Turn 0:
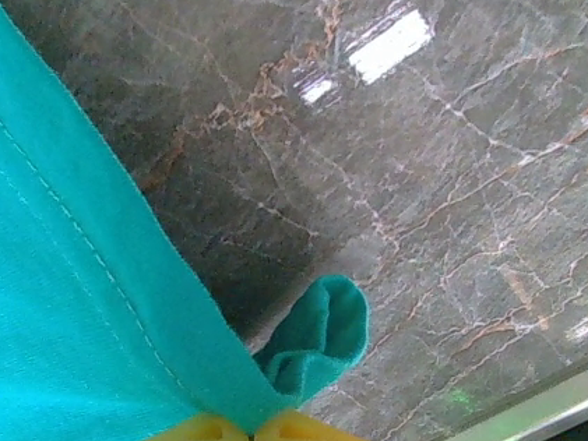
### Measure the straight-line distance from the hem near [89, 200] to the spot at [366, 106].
Around 5.5 centimeters.

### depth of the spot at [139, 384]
Around 12.1 centimeters.

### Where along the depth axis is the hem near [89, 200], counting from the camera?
Around 9.9 centimeters.

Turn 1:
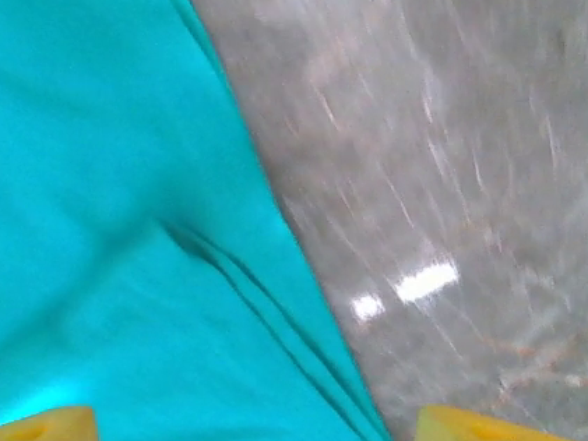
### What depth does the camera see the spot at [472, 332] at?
Around 19.2 centimeters.

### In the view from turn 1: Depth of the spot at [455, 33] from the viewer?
Around 16.4 centimeters.

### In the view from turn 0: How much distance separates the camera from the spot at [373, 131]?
Around 10.9 centimeters.

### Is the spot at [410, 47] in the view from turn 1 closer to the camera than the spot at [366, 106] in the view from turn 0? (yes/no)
No.

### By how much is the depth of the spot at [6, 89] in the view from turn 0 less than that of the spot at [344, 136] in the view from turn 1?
8.1 centimeters.

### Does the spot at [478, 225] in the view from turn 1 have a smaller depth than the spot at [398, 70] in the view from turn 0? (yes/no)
No.

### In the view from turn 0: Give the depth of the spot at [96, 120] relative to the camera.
Around 9.7 centimeters.

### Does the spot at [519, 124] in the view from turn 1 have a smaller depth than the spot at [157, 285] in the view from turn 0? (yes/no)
No.

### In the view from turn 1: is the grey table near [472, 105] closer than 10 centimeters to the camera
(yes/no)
No.

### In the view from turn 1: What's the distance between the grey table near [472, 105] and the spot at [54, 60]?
Around 12.6 centimeters.

